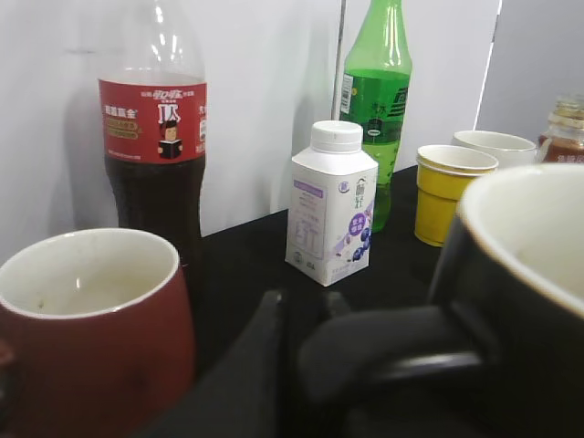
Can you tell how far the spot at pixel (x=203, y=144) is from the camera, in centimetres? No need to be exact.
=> 28
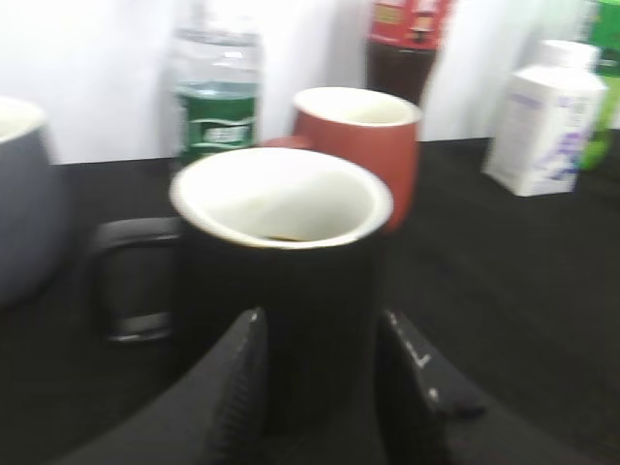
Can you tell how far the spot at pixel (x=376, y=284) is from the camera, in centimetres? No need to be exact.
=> 27
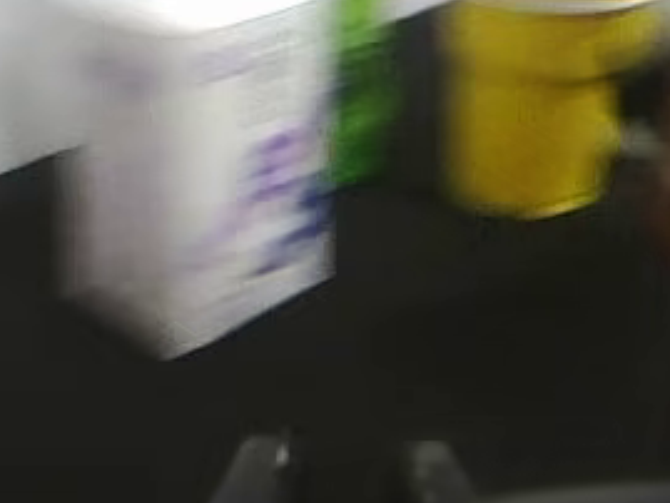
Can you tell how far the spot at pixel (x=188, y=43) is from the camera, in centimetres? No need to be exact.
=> 30
